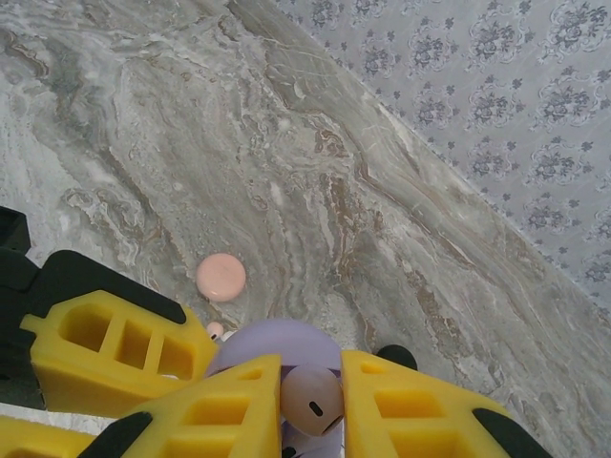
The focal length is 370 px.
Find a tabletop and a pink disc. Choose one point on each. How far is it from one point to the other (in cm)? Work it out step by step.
Tabletop: pixel (382, 191), depth ≈ 51.4 cm
Pink disc: pixel (221, 277), depth ≈ 37.2 cm
Gap in the image plane ≈ 21.4 cm
Depth gap = 51.4 - 37.2 = 14.2 cm
Straight-line distance = sqrt(gap in the image plane^2 + depth gap^2) = sqrt(21.4^2 + 14.2^2) = 25.7 cm
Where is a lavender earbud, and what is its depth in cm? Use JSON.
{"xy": [310, 401], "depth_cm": 8.4}
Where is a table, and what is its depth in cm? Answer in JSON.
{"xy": [143, 124], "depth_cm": 43.7}
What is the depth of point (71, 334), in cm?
9.7
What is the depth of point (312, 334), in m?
0.104
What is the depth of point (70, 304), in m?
0.096
